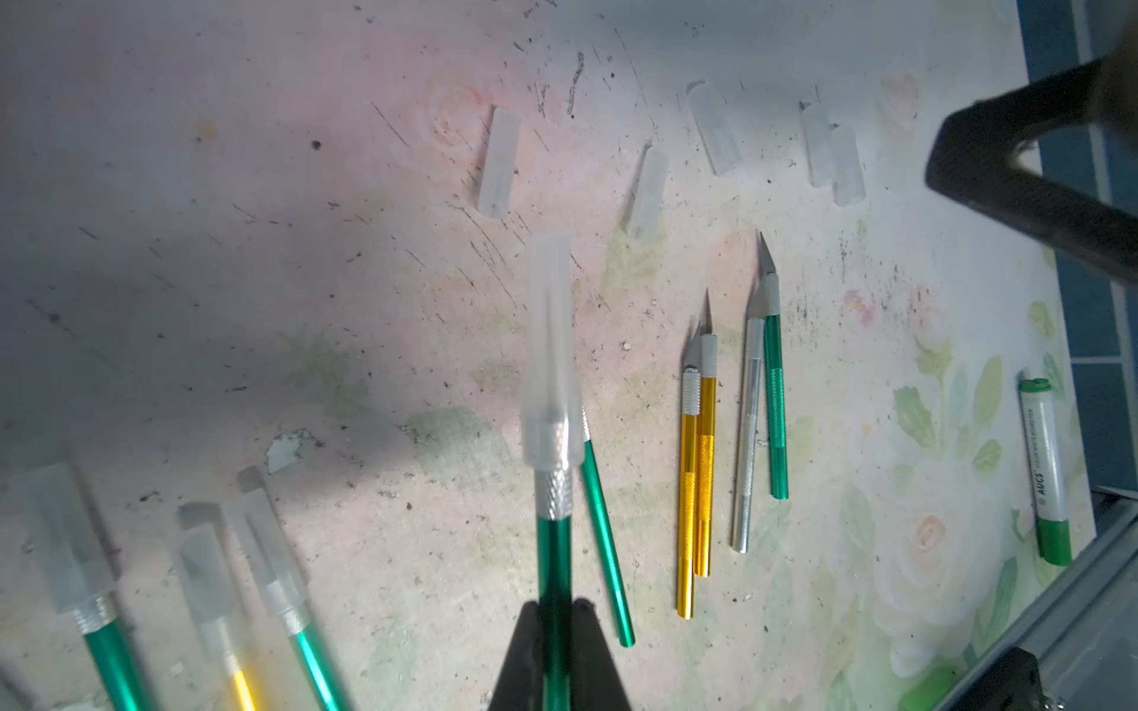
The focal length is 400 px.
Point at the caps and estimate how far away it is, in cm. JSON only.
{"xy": [501, 163], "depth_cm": 16.4}
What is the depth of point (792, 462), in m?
0.222
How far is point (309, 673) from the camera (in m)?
0.141
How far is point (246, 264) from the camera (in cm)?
13.6
